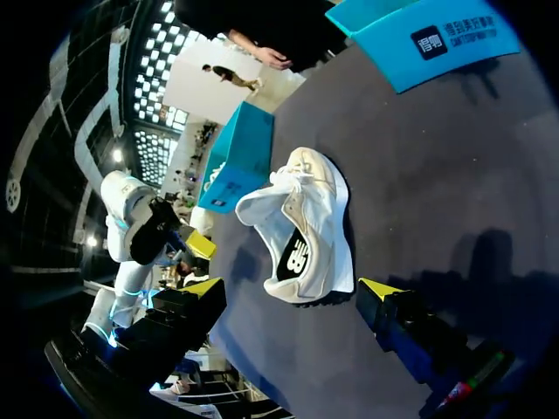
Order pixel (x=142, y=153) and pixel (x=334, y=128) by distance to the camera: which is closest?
Pixel (x=334, y=128)

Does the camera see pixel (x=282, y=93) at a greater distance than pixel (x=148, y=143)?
Nope

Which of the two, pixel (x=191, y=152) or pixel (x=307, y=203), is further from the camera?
Pixel (x=191, y=152)

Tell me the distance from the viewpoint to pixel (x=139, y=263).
0.22 m

